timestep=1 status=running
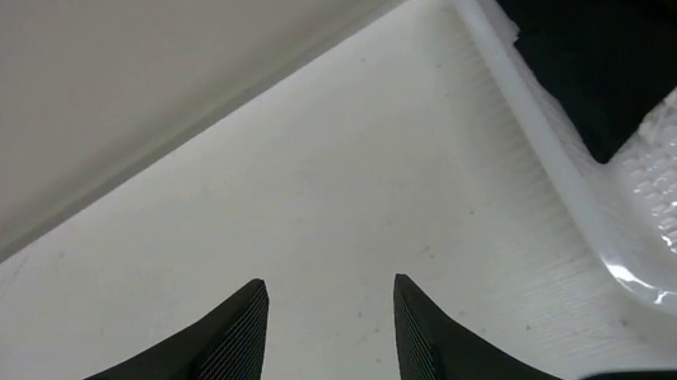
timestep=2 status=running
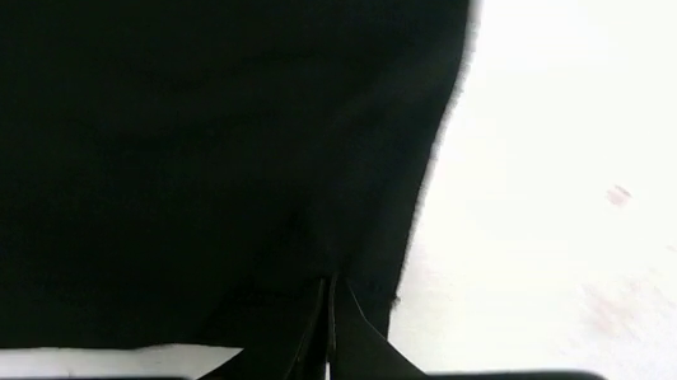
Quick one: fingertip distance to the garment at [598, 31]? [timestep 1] approx. 11.4in
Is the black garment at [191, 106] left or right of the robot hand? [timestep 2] left
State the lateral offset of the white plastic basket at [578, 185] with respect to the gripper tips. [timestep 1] 4.8in right
